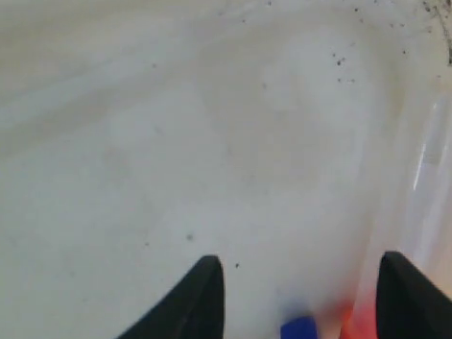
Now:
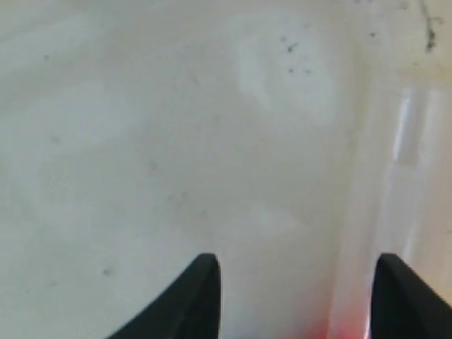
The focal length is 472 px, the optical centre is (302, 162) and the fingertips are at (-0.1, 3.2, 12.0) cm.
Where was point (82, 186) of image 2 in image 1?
[172, 166]
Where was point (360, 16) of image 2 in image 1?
[394, 37]
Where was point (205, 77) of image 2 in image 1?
[271, 84]
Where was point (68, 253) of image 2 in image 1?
[159, 219]
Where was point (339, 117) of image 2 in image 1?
[377, 119]
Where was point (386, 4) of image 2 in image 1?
[415, 28]
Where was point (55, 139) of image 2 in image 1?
[155, 128]
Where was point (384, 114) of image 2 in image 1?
[413, 117]
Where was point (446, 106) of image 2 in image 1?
out of view
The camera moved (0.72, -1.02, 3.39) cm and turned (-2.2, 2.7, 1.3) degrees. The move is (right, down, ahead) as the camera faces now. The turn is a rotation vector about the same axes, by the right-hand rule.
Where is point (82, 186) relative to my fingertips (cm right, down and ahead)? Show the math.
Match in image 1: (172, 166)
Lens distortion: small
Corrected for the turn = (172, 166) rotated by (2.2, -2.7, -1.3) degrees = (148, 151)
Disparity in x = 148 - 82 = 66 px
Pixels from centre = 148 - 302 = -154 px
Depth = (focal length · move right - pixels from centre · move ahead) / disparity = (472 · 0.72 - (-154) · 3.39) / 66 = (339.84 - (-522.06)) / 66 = 861.9 / 66 = 13.1 cm
Right of the camera = (x - centre x) · depth / focal length = (82 - 302) · 13.1 / 472 = -6.1 cm
Down from the camera = (y - centre y) · depth / focal length = (186 - 162) · 13.1 / 472 = 0.7 cm
From the fingertips = (right, down, depth) - fingertips = (-6.1, 0.7, 13.1) - (-0.1, 3.2, 12.0) = (-6.0, -2.5, 1.1) cm
Would closing now pinch that exact spot? no
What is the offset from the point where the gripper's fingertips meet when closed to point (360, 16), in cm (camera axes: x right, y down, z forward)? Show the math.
Match in image 1: (394, 37)
Lens distortion: small
Corrected for the turn = (394, 37) rotated by (2.2, -2.7, -1.3) degrees = (369, 17)
Disparity in x = 369 - 360 = 9 px, too small to triangulate
Estimated depth ≈ 13.2 cm
Right of the camera = (x - centre x) · depth / focal length = (360 - 302) · 13.2 / 472 = 1.6 cm
Down from the camera = (y - centre y) · depth / focal length = (16 - 162) · 13.2 / 472 = -4.1 cm
From the fingertips = (right, down, depth) - fingertips = (1.6, -4.1, 13.2) - (-0.1, 3.2, 12.0) = (1.7, -7.3, 1.2) cm
Would closing now pinch that exact spot? no
